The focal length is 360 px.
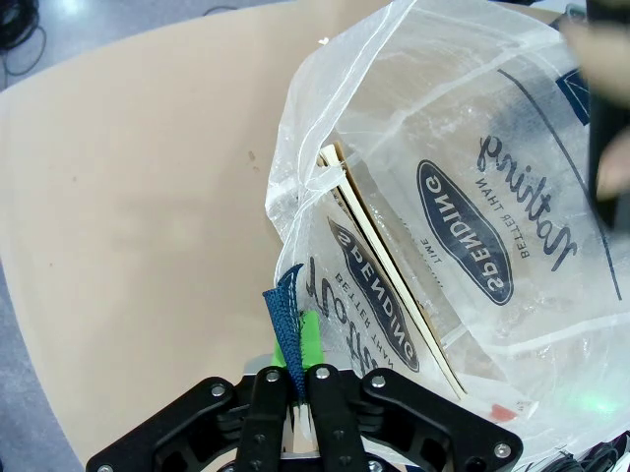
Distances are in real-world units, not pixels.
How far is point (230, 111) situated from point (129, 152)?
0.369 feet

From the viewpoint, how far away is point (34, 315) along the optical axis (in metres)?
0.309

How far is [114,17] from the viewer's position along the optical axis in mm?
1020

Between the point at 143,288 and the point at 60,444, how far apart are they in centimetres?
157.1

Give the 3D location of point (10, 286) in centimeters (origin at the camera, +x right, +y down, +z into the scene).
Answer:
(-35.0, 5.2, 30.2)

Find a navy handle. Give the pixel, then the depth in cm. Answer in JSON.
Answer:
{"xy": [283, 315], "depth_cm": 12.6}

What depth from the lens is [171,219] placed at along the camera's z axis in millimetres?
333

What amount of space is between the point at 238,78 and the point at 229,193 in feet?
0.398

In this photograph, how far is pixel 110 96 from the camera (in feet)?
1.030

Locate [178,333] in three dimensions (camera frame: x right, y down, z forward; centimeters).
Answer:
(-13.9, 9.5, 33.8)

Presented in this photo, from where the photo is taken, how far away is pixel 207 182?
337 millimetres

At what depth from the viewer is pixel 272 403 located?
0.298 feet

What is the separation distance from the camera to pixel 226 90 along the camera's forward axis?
1.100 ft

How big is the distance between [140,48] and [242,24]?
115 mm

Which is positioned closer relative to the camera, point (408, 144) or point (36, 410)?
point (408, 144)

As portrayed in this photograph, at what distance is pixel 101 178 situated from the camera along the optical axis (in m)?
0.318

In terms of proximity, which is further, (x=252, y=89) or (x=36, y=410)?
(x=36, y=410)
